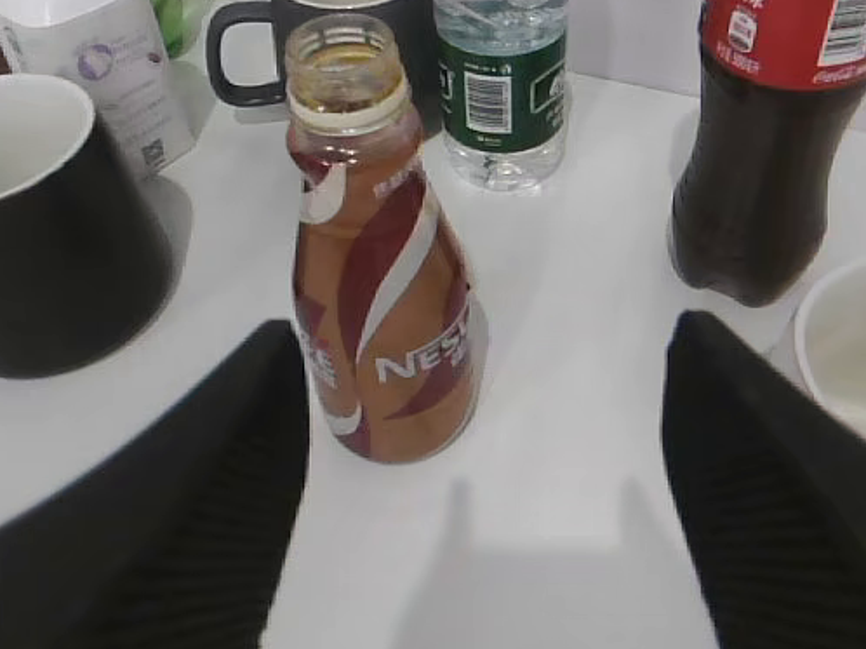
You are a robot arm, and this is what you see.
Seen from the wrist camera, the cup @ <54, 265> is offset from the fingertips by 14 centimeters left.
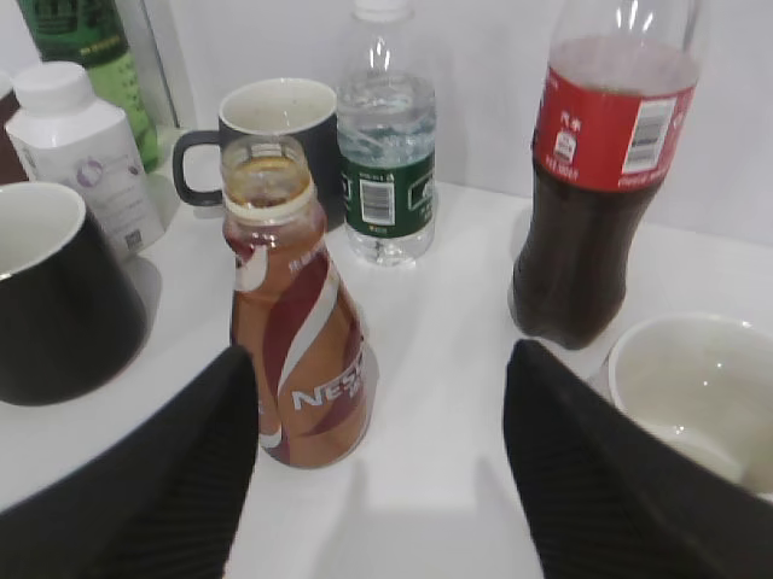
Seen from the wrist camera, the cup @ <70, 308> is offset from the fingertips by 14 centimeters left.
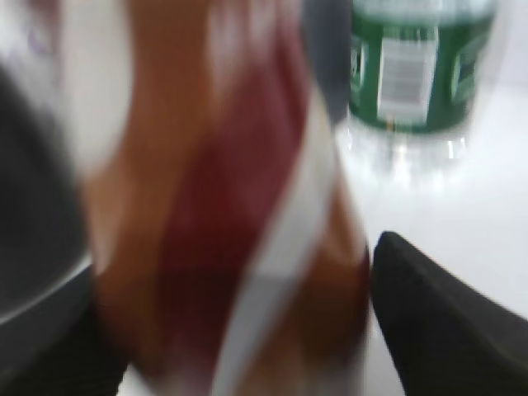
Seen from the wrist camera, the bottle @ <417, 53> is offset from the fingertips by 6 centimeters right.
